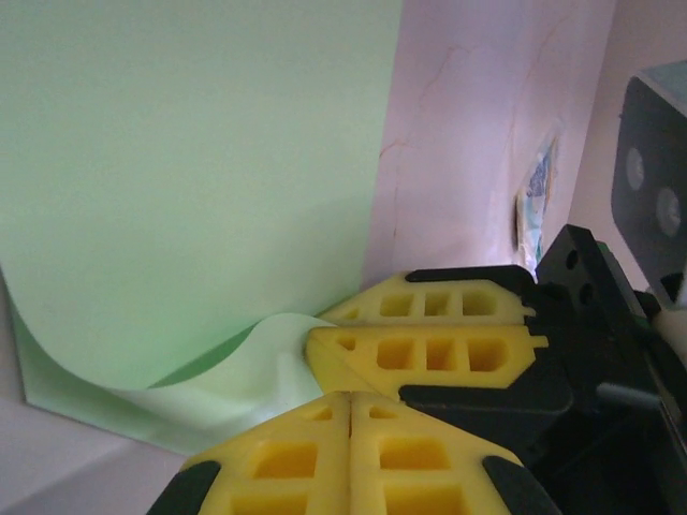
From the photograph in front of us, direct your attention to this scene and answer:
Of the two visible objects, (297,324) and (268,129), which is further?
(297,324)

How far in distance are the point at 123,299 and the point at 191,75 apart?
46 mm

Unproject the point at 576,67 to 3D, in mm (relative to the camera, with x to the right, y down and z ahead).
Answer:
(207, -169, 371)

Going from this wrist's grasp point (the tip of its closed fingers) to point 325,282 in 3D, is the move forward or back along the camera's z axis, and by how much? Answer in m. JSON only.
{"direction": "forward", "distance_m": 0.042}

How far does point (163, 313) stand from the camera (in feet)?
0.29

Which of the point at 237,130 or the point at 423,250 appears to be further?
the point at 423,250

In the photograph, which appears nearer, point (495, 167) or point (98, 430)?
point (98, 430)

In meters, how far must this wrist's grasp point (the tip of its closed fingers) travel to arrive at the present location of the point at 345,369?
0.02

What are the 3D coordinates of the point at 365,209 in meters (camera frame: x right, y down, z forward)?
(0.007, -0.016, 0.145)

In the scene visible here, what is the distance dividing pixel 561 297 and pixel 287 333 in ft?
0.28

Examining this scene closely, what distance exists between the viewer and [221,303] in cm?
10.3

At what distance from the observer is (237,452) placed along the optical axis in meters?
0.07

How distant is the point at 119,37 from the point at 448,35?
13.2 centimetres

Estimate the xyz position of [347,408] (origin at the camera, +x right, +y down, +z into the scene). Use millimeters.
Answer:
(1, 29, 81)

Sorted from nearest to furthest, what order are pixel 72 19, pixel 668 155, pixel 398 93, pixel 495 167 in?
pixel 72 19
pixel 668 155
pixel 398 93
pixel 495 167

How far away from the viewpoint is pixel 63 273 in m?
0.07

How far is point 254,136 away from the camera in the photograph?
0.10 m

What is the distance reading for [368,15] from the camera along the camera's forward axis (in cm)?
12.2

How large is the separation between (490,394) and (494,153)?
17.7cm

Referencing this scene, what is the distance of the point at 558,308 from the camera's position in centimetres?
12.6

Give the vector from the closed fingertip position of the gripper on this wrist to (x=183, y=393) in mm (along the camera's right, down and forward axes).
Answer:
(-38, -4, 1)

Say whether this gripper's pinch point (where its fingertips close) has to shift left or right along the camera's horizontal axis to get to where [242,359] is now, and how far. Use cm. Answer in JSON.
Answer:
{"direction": "left", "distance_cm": 2.8}

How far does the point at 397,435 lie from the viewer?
7.1 centimetres

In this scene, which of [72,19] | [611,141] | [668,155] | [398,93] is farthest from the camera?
[611,141]

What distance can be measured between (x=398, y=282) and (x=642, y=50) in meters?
0.56

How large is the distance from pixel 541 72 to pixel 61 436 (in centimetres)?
31.8

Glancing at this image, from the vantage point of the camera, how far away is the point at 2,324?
67 millimetres
